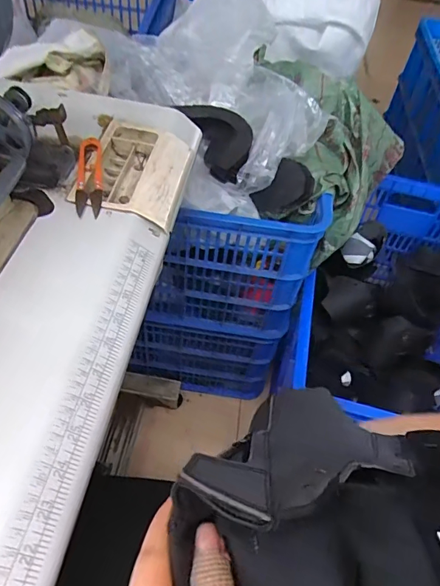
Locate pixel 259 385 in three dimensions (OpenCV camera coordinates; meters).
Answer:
(0.093, 0.220, 1.030)

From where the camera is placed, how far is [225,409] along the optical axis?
107.8 centimetres

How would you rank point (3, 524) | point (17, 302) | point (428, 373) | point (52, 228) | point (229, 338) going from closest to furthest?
1. point (3, 524)
2. point (17, 302)
3. point (52, 228)
4. point (229, 338)
5. point (428, 373)

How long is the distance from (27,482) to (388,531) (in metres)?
0.22

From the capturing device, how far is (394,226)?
1094mm

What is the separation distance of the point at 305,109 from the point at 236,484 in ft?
2.02

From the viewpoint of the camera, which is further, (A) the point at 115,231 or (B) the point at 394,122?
(B) the point at 394,122

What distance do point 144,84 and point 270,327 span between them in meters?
0.50

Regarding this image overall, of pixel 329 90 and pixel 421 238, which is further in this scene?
pixel 421 238

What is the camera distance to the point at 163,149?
1.619 ft

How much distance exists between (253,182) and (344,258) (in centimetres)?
50.8

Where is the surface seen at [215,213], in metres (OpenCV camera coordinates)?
(-0.007, -0.118, 0.641)

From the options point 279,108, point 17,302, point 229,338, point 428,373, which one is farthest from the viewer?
point 428,373

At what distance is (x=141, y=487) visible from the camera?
1.547 feet

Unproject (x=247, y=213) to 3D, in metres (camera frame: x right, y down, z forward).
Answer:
(0.043, -0.125, 0.684)

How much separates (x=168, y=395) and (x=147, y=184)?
0.65 meters

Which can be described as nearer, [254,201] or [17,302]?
[17,302]

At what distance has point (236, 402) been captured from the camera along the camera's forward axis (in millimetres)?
1077

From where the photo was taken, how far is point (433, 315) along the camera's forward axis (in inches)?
38.04

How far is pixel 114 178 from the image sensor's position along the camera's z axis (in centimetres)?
48.9

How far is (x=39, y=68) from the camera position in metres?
0.67

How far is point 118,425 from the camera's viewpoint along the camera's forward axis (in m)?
0.96

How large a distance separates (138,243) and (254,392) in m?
0.71
